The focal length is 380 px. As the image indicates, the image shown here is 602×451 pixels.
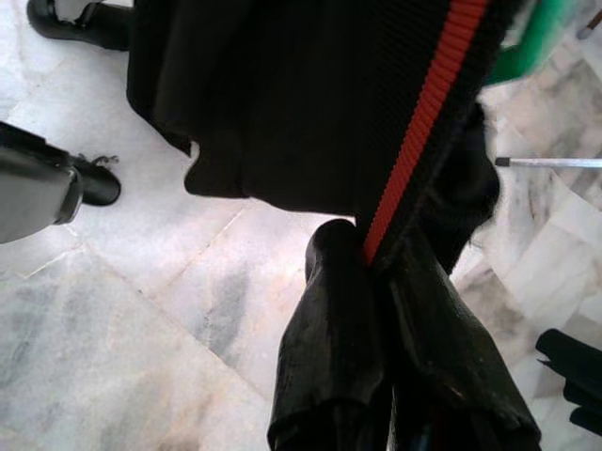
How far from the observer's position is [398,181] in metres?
0.064

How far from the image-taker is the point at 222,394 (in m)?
0.765

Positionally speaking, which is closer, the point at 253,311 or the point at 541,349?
the point at 253,311

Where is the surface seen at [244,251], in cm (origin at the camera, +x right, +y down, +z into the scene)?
(-11.3, 6.1, 75.5)

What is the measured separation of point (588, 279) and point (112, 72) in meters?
1.354

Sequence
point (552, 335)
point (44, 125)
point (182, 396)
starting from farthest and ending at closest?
point (552, 335) > point (182, 396) > point (44, 125)

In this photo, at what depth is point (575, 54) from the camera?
1.028 metres

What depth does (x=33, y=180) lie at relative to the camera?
0.300 meters

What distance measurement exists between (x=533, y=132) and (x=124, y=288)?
1.050 metres

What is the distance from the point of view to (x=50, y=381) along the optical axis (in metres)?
0.652

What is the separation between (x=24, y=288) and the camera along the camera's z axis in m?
0.623

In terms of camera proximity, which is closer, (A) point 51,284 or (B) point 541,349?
(A) point 51,284

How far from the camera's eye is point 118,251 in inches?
26.39

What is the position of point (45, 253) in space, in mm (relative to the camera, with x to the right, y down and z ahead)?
(-424, 54, 629)

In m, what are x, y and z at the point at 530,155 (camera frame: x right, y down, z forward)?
(0.609, -0.174, 1.011)

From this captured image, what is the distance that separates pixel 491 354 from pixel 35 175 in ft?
1.130

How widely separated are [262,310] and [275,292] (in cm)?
4.4

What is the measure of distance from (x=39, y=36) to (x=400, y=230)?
0.741 meters

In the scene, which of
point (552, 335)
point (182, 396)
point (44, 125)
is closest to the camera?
point (44, 125)

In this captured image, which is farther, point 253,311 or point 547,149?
point 547,149

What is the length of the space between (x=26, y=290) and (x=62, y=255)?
78mm

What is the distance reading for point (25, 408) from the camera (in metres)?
0.644

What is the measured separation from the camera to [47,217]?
348mm
